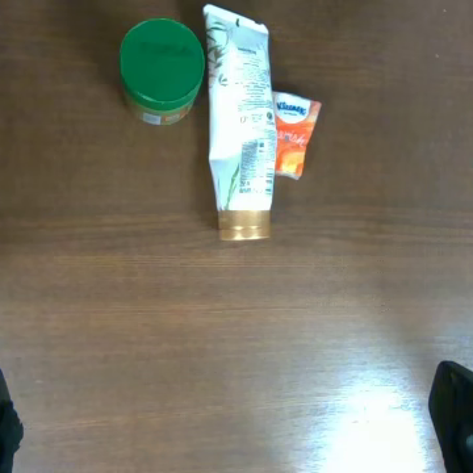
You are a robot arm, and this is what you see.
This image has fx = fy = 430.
Slicing the image top to bottom at a point between the packet at pixel 296,109 and the green-lidded jar at pixel 162,53, would the packet at pixel 296,109 be in the left or right half? Answer: Right
If the wrist camera were rolled a full turn about its viewing axis before the shot, which side of the green-lidded jar at pixel 162,53 would the packet at pixel 296,109 appear on, left or right? Answer: Right
